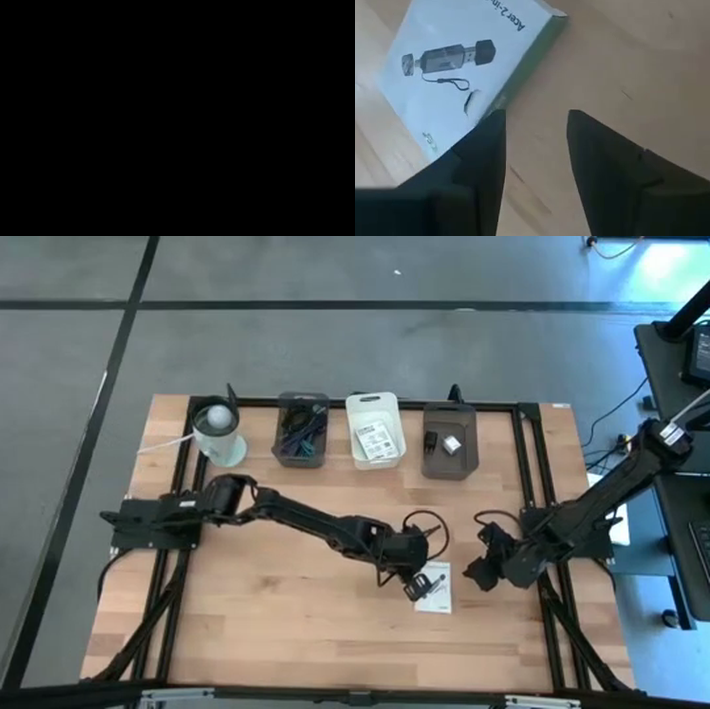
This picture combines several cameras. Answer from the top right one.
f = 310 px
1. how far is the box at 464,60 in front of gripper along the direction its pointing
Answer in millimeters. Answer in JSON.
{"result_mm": 61}
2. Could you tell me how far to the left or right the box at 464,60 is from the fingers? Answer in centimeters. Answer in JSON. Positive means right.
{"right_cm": -3.6}
